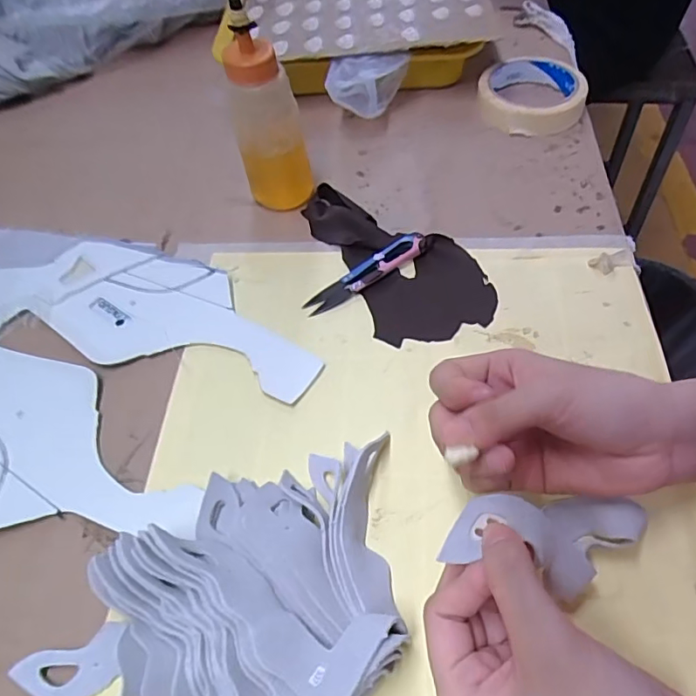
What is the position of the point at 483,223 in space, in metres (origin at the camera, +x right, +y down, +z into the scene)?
(0.107, -0.096, 0.405)

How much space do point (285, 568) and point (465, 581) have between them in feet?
0.286

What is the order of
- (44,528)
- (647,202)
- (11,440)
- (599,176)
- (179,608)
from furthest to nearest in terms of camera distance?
(647,202) → (599,176) → (11,440) → (44,528) → (179,608)

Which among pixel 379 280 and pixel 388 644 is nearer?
pixel 388 644

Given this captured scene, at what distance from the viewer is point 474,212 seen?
41.3 centimetres

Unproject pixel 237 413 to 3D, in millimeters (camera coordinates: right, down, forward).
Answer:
(-66, 41, 328)

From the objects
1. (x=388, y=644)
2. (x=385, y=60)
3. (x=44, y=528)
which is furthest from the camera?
(x=385, y=60)

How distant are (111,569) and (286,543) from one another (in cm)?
8.2

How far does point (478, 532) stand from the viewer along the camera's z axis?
8.40 inches

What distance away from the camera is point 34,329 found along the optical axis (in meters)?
0.386

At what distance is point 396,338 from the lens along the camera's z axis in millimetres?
348

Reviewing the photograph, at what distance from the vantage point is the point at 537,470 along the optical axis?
0.252m

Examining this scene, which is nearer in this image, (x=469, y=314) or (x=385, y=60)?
(x=469, y=314)

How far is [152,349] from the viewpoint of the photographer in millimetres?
364

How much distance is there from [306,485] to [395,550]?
0.063 meters

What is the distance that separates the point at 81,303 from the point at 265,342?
137 mm

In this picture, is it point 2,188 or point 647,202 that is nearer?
point 2,188

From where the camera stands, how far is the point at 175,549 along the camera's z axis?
251 millimetres

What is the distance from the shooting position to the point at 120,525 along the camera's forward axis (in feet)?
0.974

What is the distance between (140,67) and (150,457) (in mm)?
449

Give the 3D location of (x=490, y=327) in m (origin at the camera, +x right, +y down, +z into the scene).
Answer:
(0.097, -0.013, 0.346)

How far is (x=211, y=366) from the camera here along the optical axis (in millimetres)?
353

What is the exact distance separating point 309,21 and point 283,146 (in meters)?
0.190
